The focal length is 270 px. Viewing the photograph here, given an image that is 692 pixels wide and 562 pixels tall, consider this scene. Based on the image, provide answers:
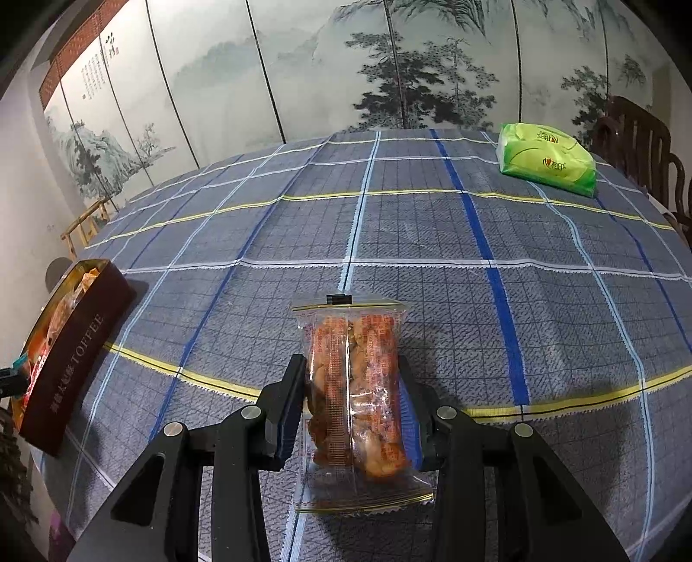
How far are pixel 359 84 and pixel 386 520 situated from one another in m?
1.090

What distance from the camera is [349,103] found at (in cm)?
81.6

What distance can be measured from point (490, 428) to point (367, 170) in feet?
1.050

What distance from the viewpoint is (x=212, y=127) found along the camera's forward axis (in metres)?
0.934

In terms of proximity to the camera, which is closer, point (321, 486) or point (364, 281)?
point (321, 486)

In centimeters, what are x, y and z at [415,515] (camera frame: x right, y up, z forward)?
(3.0, -9.8, 8.4)

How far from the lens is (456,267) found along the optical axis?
0.178 m

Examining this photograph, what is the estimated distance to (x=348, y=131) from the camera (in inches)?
35.81

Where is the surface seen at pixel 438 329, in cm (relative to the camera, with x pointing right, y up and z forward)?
(5.3, -2.1, 14.8)

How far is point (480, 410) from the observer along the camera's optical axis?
11.1 centimetres

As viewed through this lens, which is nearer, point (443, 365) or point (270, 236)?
point (443, 365)

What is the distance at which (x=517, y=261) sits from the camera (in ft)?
0.563

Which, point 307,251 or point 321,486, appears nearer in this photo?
point 321,486

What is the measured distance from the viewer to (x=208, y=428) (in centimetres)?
7.1

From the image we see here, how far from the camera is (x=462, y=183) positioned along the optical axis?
263 mm

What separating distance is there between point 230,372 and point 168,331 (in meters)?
0.085

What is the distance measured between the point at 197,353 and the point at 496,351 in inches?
7.64
